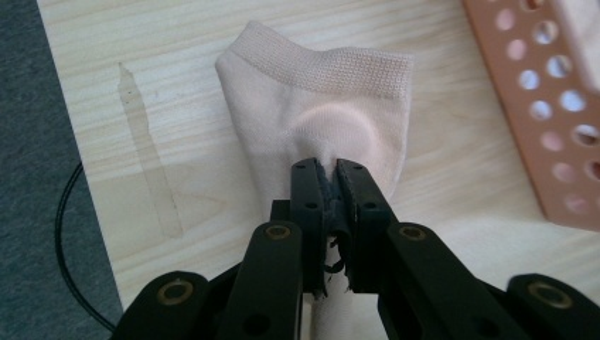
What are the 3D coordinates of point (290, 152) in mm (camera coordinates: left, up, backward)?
(4, 8, -134)

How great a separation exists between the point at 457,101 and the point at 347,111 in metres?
0.069

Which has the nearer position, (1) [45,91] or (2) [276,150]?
(2) [276,150]

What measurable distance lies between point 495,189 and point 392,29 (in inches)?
3.96

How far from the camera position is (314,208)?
8.2cm

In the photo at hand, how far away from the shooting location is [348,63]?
13.1cm

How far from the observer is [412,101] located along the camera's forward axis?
16.0cm

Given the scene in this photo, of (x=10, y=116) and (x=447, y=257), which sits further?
(x=10, y=116)

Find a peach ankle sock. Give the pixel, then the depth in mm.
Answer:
(319, 99), 136 mm

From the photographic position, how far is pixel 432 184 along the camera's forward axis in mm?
159

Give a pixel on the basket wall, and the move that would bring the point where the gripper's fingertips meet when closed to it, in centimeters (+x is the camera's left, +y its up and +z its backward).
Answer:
(544,106), offset (-10.0, 3.6, -2.3)

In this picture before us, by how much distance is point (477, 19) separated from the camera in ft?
0.513

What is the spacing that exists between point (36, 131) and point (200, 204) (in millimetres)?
871

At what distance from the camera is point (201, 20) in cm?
15.7

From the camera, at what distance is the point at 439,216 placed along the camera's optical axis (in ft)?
0.518

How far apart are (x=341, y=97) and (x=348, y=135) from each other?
0.018m

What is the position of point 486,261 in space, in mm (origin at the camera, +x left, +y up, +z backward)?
(-96, -47, -158)

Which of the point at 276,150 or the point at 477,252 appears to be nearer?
the point at 276,150

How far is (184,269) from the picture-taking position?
0.148 meters
